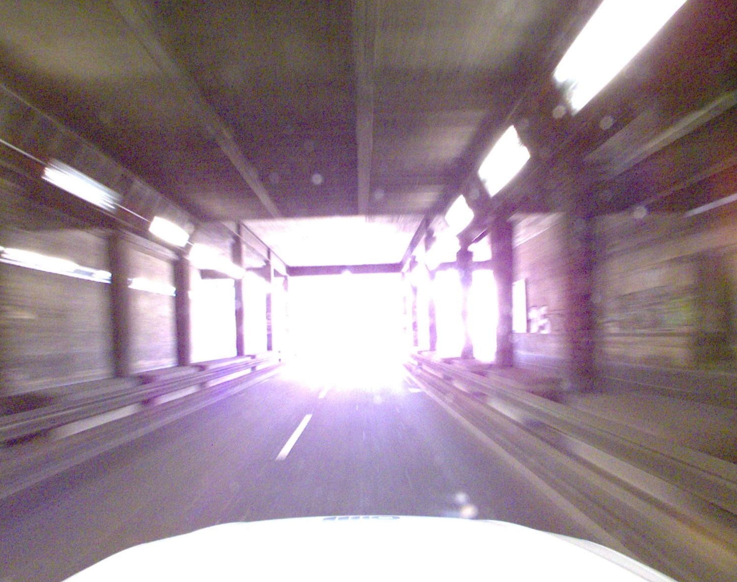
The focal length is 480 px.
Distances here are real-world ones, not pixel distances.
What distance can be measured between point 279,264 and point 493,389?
22550 millimetres

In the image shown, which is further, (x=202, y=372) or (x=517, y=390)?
(x=202, y=372)

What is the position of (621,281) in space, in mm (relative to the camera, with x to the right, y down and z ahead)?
(8646, -267, 16924)

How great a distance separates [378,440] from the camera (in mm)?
6872

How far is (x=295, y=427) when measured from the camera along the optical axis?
795 centimetres

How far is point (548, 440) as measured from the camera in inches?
234

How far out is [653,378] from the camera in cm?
1188

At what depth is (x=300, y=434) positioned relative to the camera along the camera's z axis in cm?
746

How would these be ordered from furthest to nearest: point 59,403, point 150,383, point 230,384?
1. point 230,384
2. point 150,383
3. point 59,403

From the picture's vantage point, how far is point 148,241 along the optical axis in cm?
1144

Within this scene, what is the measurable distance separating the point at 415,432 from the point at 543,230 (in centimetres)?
1802

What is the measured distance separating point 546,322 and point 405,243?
320 inches

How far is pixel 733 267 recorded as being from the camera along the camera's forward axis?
11.8 metres

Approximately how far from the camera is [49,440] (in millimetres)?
6626

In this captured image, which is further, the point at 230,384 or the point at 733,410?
the point at 230,384

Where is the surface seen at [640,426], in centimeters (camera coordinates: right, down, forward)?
(227, 113, 403)

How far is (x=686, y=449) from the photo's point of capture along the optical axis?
3.42 meters

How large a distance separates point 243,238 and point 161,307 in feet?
29.2

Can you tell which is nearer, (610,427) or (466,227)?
(610,427)

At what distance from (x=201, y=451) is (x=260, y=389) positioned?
27.2 ft

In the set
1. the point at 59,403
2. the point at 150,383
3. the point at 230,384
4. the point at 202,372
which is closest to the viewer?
the point at 59,403

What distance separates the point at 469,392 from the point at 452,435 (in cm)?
340

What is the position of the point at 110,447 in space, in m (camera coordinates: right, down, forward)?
(-3.96, 2.37, 7.11)
